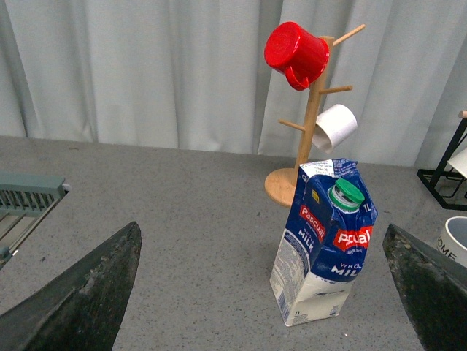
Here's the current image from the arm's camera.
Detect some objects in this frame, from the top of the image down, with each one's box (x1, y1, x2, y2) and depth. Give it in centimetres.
red mug: [264, 22, 329, 91], 39.6 cm
wooden mug tree: [265, 24, 366, 207], 59.9 cm
white mug: [312, 104, 358, 154], 51.7 cm
black metal rack: [417, 111, 467, 211], 66.4 cm
blue milk carton: [270, 159, 377, 326], 27.7 cm
white mug: [435, 216, 467, 267], 36.9 cm

